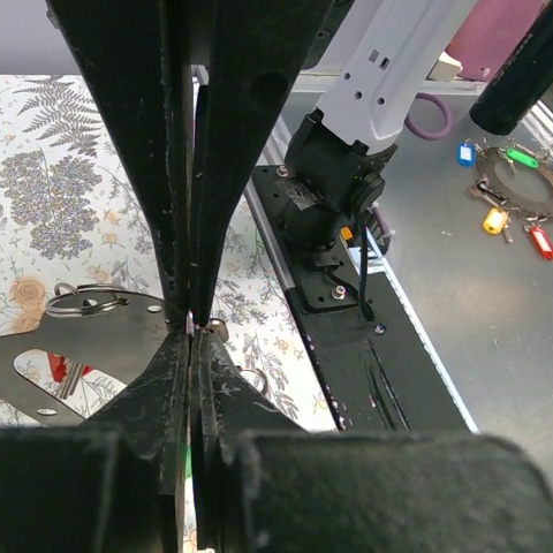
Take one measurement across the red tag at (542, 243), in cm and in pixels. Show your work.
Real size ≈ 4.5 cm
Edge pixels: (533, 227), (552, 259)
Apparent size = √((552 - 533)² + (259 - 227)²) = 37 px
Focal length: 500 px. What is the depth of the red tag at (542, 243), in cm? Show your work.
Depth = focal length × real size / apparent size = 500 × 4.5 / 37 = 60.8 cm
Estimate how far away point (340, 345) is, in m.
0.473
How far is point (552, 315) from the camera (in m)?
0.549
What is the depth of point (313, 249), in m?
0.519
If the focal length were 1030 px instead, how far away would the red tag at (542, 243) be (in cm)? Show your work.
Depth = focal length × real size / apparent size = 1030 × 4.5 / 37 = 125.3 cm
